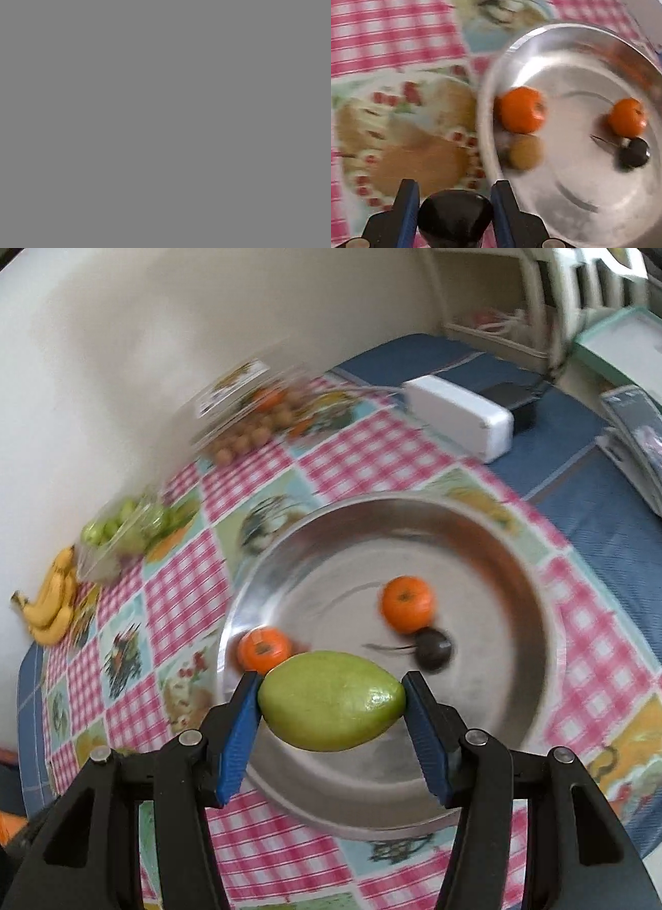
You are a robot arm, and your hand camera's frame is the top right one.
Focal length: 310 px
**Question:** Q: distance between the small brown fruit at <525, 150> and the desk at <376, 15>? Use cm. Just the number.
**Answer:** 17.5

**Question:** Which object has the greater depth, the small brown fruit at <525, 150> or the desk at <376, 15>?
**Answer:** desk

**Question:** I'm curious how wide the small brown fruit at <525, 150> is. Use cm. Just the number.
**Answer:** 2.5

